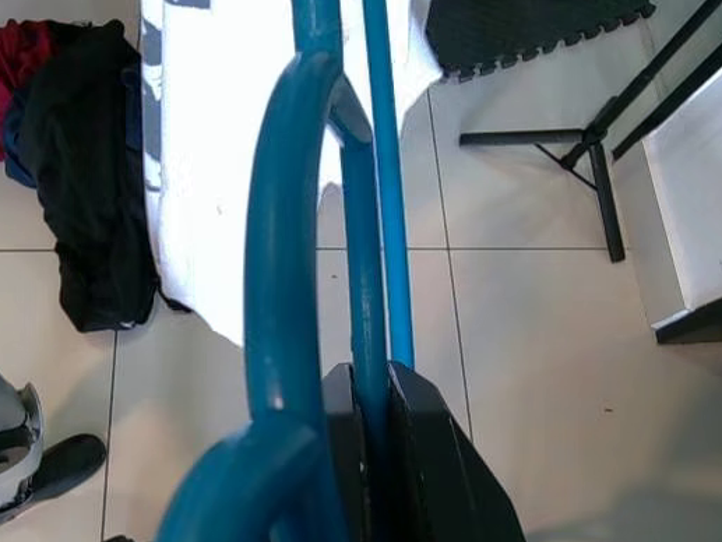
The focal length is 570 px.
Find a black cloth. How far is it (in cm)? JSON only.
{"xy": [70, 141], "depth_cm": 81.4}
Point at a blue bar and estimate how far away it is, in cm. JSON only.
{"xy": [400, 239], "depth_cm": 11.7}
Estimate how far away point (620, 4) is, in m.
1.168
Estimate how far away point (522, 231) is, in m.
1.009
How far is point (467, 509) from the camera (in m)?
0.068
